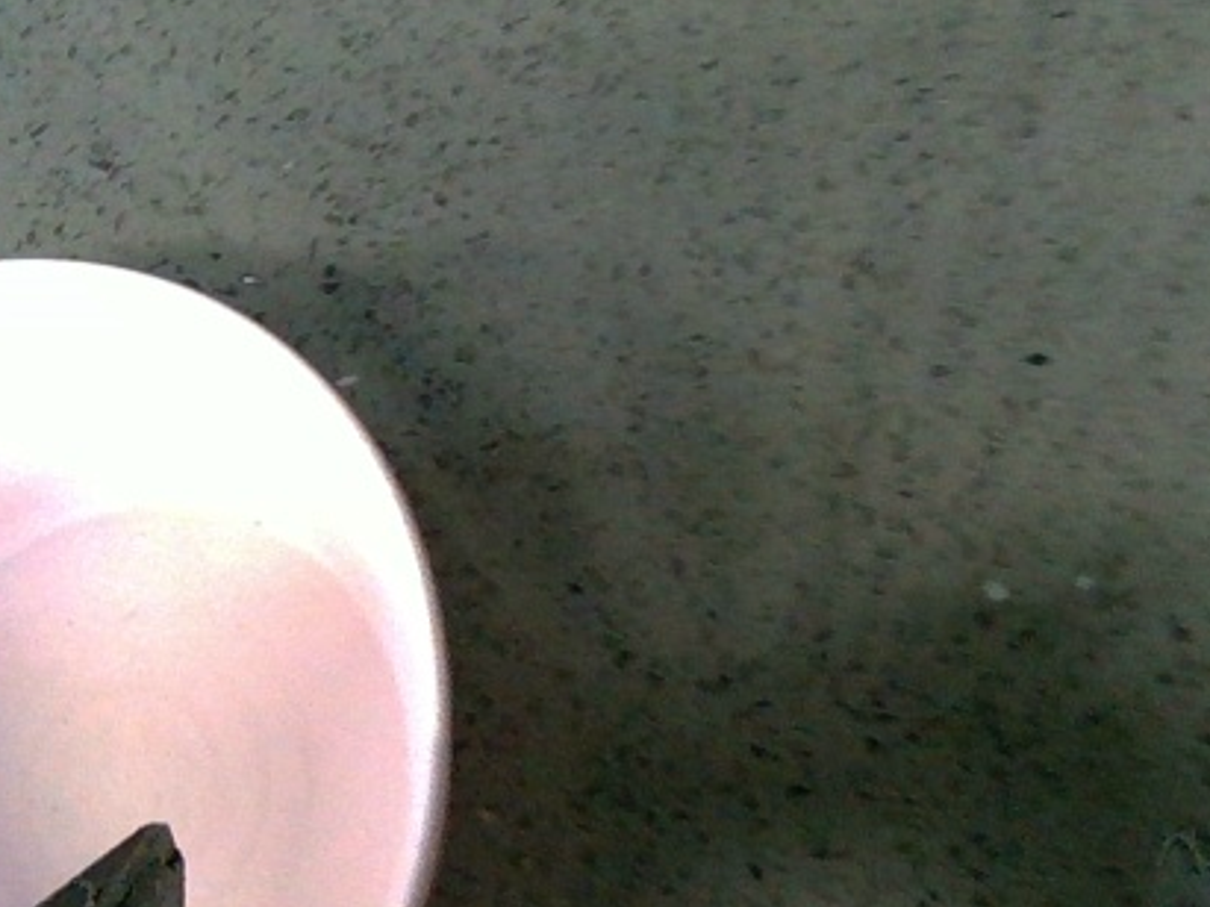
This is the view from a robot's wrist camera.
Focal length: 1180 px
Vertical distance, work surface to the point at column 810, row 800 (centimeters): 0.0
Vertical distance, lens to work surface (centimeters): 15.3
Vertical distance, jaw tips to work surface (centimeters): 5.0
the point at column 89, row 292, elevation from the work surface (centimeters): 4.2
